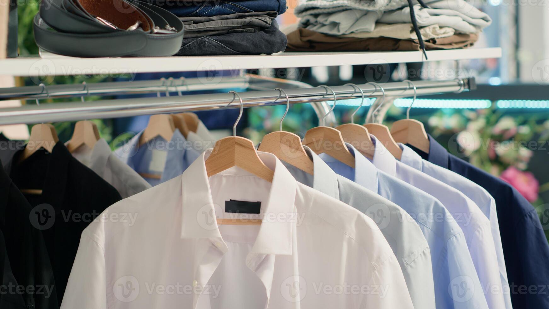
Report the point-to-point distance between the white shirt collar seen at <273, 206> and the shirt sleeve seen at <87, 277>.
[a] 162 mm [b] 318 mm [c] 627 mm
b
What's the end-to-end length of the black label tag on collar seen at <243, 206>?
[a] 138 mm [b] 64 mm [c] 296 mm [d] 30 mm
b
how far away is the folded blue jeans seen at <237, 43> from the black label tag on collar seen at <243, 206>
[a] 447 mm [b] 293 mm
b
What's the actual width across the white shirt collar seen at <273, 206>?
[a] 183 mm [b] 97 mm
a
